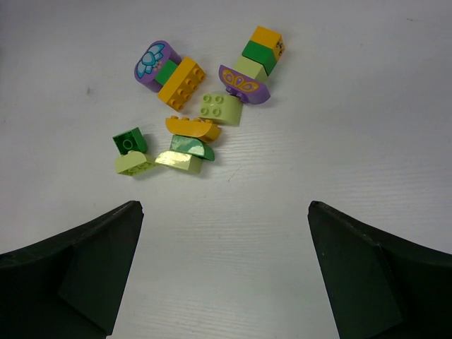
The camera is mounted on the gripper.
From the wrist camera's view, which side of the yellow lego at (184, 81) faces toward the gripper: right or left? Right.
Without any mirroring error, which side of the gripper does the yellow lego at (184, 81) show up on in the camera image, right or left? Left.
